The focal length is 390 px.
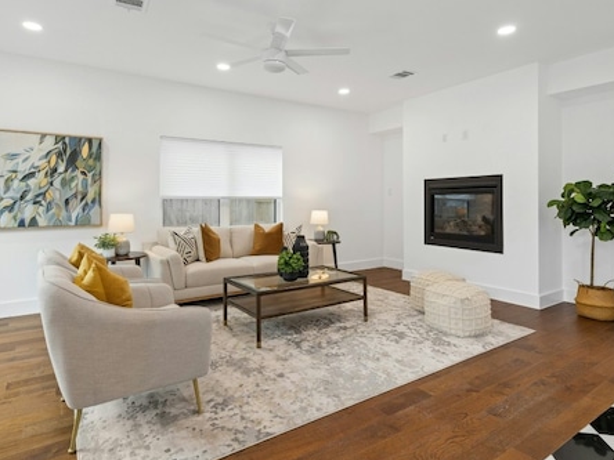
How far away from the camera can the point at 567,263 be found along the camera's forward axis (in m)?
5.03

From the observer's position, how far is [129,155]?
16.1 ft

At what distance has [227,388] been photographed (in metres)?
2.65

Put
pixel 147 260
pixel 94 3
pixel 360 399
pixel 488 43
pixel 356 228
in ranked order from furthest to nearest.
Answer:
pixel 356 228
pixel 147 260
pixel 488 43
pixel 94 3
pixel 360 399

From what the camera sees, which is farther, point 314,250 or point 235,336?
point 314,250

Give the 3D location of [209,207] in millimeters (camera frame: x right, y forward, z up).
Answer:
(-1441, 5674, 340)

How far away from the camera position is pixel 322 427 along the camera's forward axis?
225cm

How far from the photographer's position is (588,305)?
168 inches

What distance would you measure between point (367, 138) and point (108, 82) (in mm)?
4439

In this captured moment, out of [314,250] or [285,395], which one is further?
[314,250]

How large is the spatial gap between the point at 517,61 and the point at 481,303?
9.50ft

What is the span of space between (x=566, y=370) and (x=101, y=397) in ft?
10.3

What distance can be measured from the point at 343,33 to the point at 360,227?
4048 mm

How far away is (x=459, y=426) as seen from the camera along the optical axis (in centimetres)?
228

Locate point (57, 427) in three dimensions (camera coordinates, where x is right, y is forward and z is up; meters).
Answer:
(-1.41, 2.24, -1.11)

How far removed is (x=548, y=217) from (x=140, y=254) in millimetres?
4905

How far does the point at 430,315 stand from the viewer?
3915 mm

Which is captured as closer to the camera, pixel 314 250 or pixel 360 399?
pixel 360 399

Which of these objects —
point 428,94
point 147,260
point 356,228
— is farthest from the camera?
point 356,228

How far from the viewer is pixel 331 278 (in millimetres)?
4080

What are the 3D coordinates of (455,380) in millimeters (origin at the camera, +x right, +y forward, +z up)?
(1044, 2841, -1052)

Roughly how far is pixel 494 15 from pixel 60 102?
4716 millimetres

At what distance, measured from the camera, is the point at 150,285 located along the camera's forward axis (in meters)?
3.19
